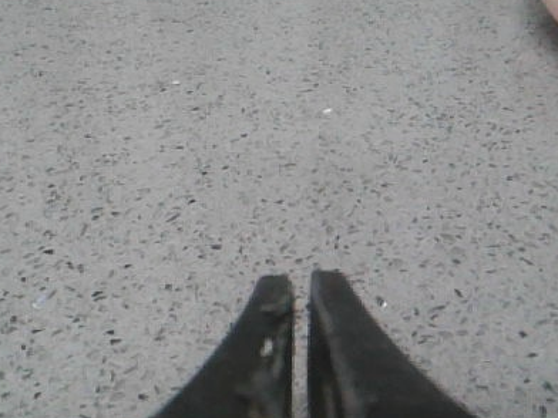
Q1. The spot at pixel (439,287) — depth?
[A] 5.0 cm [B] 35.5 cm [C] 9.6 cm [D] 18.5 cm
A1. [D]

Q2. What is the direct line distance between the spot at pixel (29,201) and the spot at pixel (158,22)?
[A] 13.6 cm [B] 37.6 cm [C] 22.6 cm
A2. [A]

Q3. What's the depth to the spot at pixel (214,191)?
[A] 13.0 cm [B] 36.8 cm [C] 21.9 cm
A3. [C]

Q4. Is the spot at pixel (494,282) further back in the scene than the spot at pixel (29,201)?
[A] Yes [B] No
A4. [B]

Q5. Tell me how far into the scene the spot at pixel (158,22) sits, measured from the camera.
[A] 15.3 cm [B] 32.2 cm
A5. [B]

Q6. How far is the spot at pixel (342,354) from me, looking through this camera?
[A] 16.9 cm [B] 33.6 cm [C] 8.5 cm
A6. [C]

